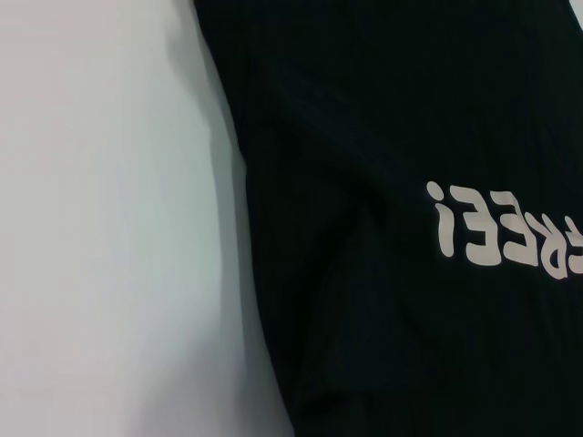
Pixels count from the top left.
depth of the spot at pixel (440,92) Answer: Approximately 383 mm.
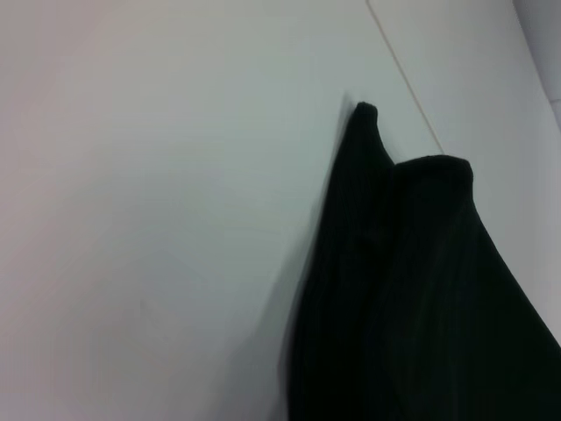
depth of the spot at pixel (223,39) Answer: Approximately 201 mm.
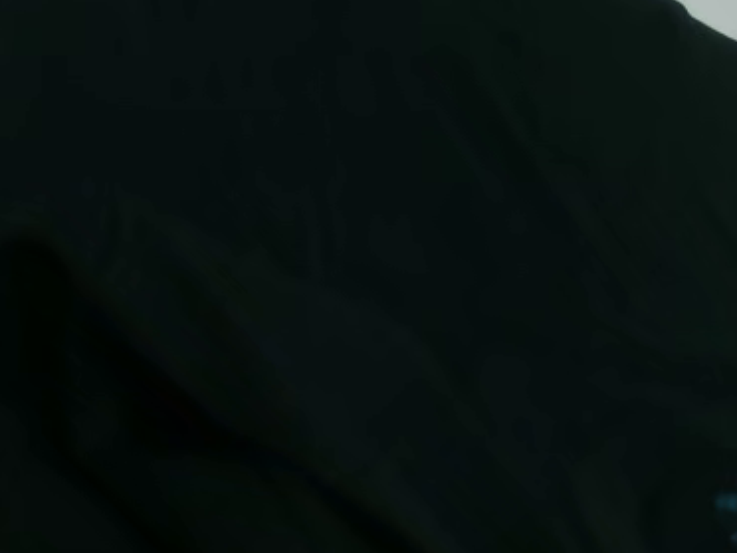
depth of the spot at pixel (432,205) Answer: Approximately 367 mm.
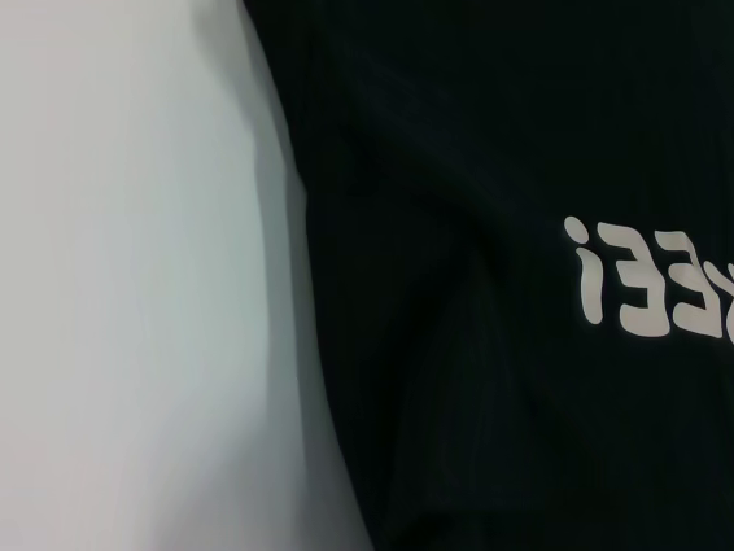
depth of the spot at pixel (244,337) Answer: Approximately 222 mm.
